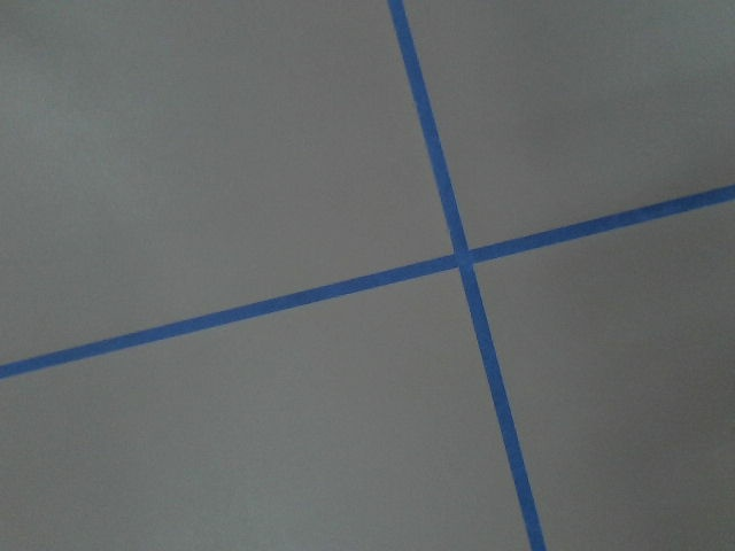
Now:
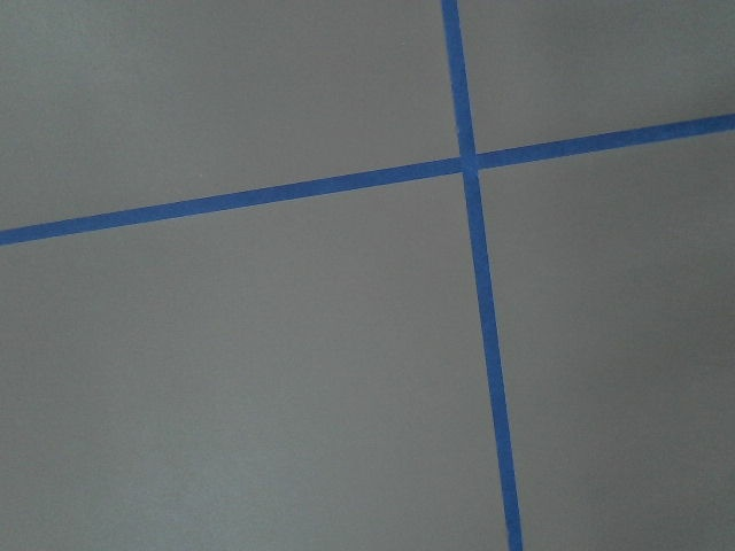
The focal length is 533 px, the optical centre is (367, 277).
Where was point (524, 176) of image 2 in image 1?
[517, 265]
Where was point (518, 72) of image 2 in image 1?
[500, 173]
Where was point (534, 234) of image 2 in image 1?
[533, 319]
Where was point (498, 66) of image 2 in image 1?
[481, 169]
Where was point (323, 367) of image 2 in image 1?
[345, 462]
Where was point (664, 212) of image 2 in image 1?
[655, 288]
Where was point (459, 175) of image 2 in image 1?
[456, 270]
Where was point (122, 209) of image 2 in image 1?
[149, 327]
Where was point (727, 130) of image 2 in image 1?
[703, 206]
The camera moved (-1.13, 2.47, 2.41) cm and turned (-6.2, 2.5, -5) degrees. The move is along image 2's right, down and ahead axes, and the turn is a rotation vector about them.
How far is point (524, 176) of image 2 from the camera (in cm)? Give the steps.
Same point in image 1: (517, 265)
Lens distortion: small
Without the rotation = (517, 265) rotated by (6.2, -2.5, 5) degrees = (496, 220)
Shift in y = 220 - 176 = 44 px
Pixels from centre = 220 - 277 = -57 px
Depth = (focal length × move down - pixels from centre × move ahead) / shift = (533 × 2.47 - (-57) × 2.41) / 44 = (1316.51 - (-137.37)) / 44 = 1453.88 / 44 = 33.0 cm
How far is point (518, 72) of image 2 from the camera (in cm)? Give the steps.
Same point in image 1: (500, 173)
Lens distortion: small
Without the rotation = (500, 173) rotated by (6.2, -2.5, 5) degrees = (490, 124)
Shift in y = 124 - 72 = 52 px
Pixels from centre = 124 - 277 = -153 px
Depth = (focal length × move down - pixels from centre × move ahead) / shift = (533 × 2.47 - (-153) × 2.41) / 52 = (1316.51 - (-368.73)) / 52 = 1685.24 / 52 = 32.4 cm
